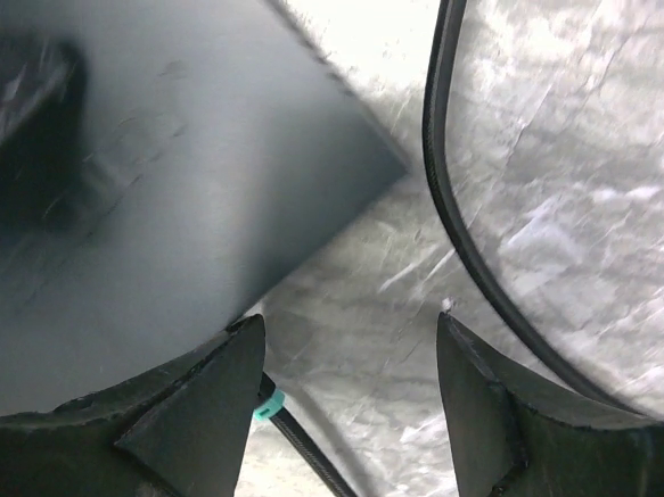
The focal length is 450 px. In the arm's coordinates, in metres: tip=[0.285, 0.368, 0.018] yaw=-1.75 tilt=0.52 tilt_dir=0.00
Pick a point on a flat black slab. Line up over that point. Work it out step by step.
Flat black slab: pixel (162, 171)
Where the gripper would land: (349, 321)
Gap right in the image ≈ -0.048 m
Gap up in the image ≈ 0.052 m
Image right, in the arm's axes = (cos(yaw), sin(yaw)) = (cos(-1.75), sin(-1.75)) = (-0.178, -0.984)
Image up, in the arm's axes = (-sin(yaw), cos(yaw)) = (0.984, -0.178)
Move = gap right · image right + gap up · image up = -0.048 · (-0.178, -0.984) + 0.052 · (0.984, -0.178) = (0.060, 0.038) m
Goal = tip + move = (0.285, 0.368) + (0.060, 0.038) = (0.345, 0.406) m
Distance to move = √(0.060² + 0.038²) = 0.071 m
Lined up before moving (within 0.02 m)? 0.071 ≥ 0.02, so no
